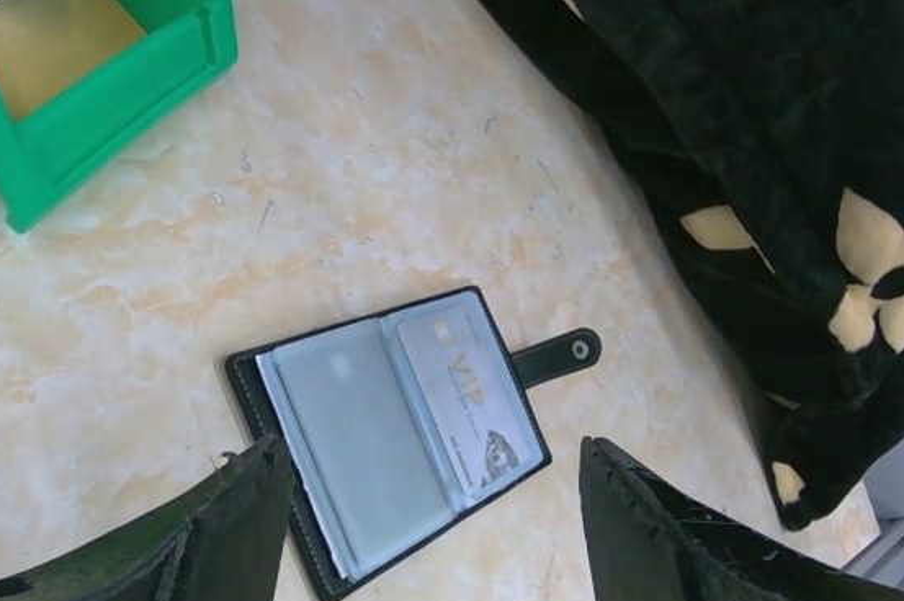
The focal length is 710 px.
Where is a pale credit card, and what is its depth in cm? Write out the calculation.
Pixel: (458, 365)
Edges: (435, 312), (504, 476)
Apparent span = √((504 - 435)² + (476 - 312)²) = 178 px
Real span ≈ 8.6 cm
Distance from the camera = focal length × real span / apparent span = 710 × 8.6 / 178 = 34.3 cm
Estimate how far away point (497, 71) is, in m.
0.465
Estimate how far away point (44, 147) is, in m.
0.212
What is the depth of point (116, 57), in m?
0.230
